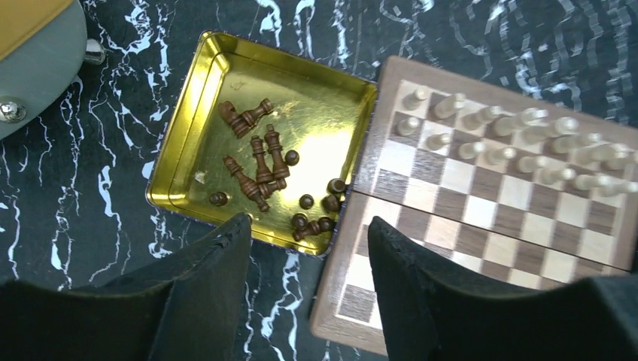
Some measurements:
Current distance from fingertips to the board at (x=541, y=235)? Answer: approx. 28.7cm
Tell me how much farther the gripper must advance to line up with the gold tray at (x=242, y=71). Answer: approx. 22.2cm
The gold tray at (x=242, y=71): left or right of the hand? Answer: left
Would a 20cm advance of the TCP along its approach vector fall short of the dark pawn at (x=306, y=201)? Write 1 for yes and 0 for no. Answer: 0
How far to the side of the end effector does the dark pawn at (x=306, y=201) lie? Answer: left by 0.4cm
